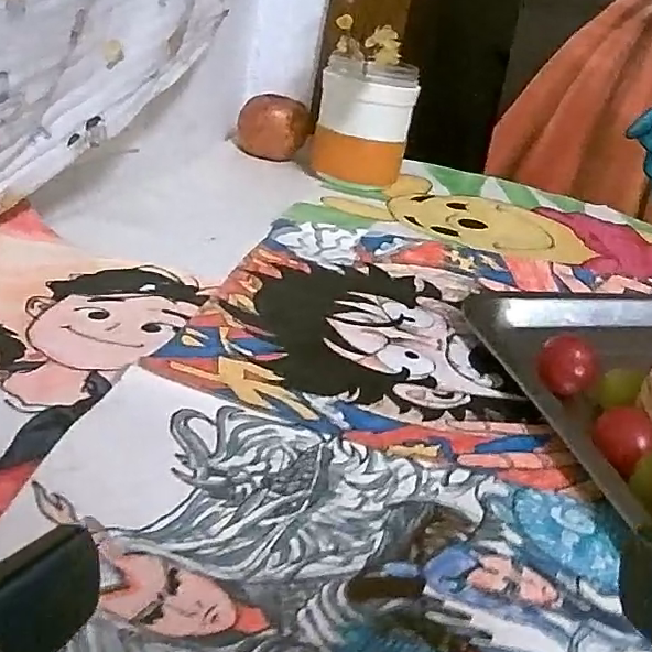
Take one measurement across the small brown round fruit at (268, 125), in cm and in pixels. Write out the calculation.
True size: about 6.4 cm
Opposite edges: (238, 118), (308, 136)
Apparent size = sqrt((308 - 238)^2 + (136 - 118)^2) = 72 px
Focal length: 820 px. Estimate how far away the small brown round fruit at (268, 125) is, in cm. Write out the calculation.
Depth = focal length * true size / apparent size = 820 * 6.4 / 72 = 72.9 cm
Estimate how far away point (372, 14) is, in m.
0.719
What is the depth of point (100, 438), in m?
0.269
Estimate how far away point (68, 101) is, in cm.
43.0
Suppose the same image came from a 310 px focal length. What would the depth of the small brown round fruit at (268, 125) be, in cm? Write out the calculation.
Depth = focal length * true size / apparent size = 310 * 6.4 / 72 = 27.6 cm
